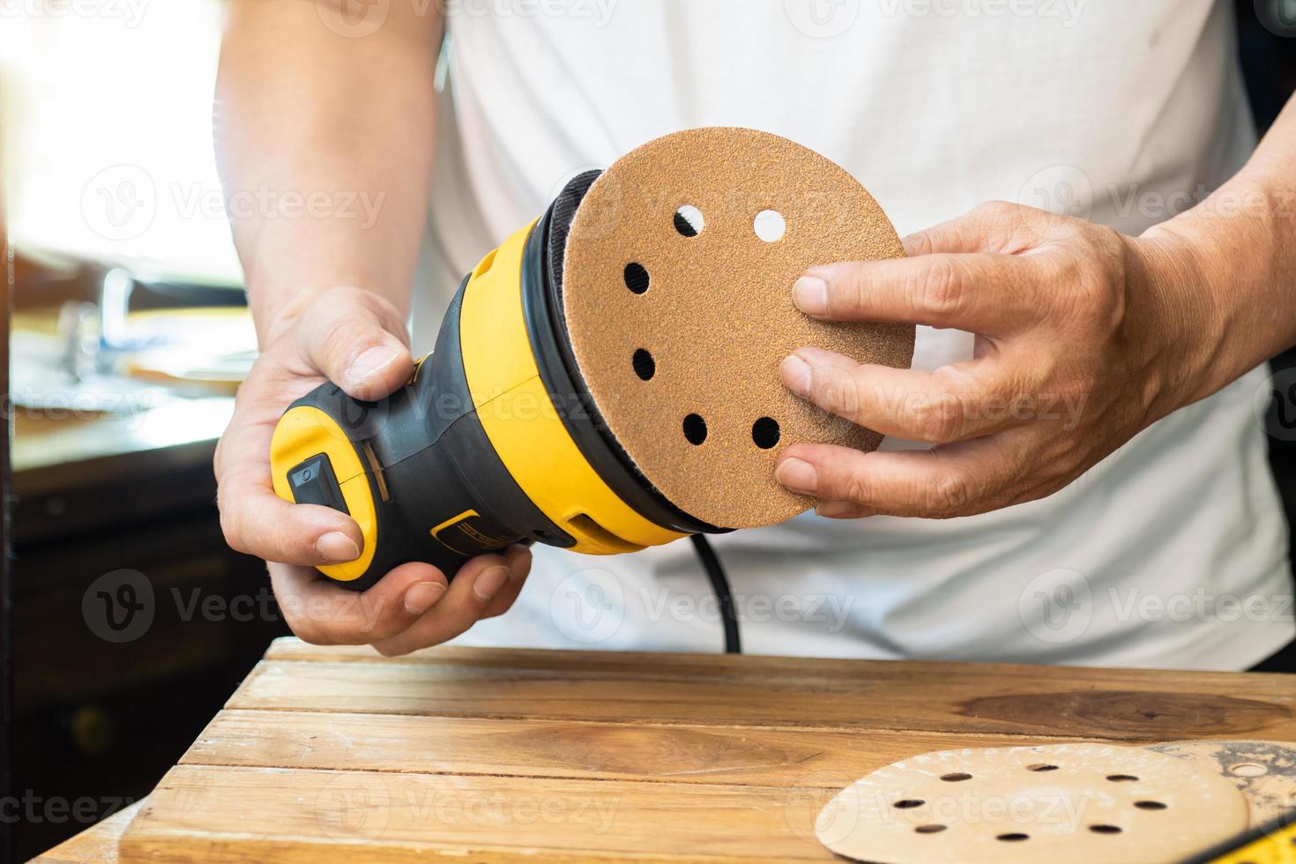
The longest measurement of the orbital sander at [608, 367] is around 205 mm.
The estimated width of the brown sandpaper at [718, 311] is 121 mm.
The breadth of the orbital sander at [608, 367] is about 110 mm.
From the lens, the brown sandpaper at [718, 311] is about 539 mm away.
